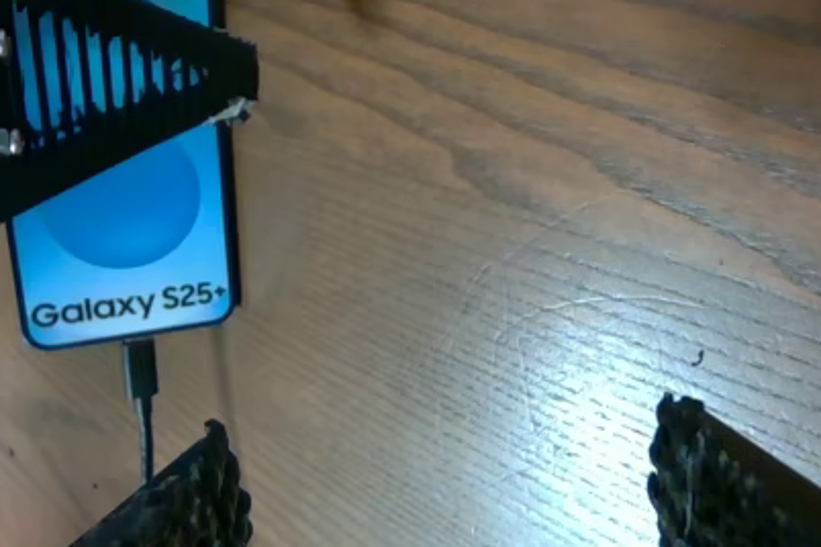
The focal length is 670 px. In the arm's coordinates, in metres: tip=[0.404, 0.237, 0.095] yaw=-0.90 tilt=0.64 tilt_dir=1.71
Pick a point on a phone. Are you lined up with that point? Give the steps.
Phone: pixel (121, 247)
Going straight down, the gripper lands at: (634, 329)
Error right in the image ≈ -0.168 m
Error up in the image ≈ 0.013 m
Image right, in the arm's axes = (cos(yaw), sin(yaw)) = (cos(-0.90), sin(-0.90)) = (0.622, -0.783)
Image up, in the arm's axes = (-sin(yaw), cos(yaw)) = (0.783, 0.622)
Move = error right × image right + error up × image up = -0.168 × (0.622, -0.783) + 0.013 × (0.783, 0.622) = (-0.094, 0.140) m
Target = tip + move = (0.404, 0.237) + (-0.094, 0.140) = (0.310, 0.377) m
Length of the move = √((-0.094)² + 0.140²) = 0.169 m
Lined up (within 0.02 m)? 0.169 ≥ 0.02, so no
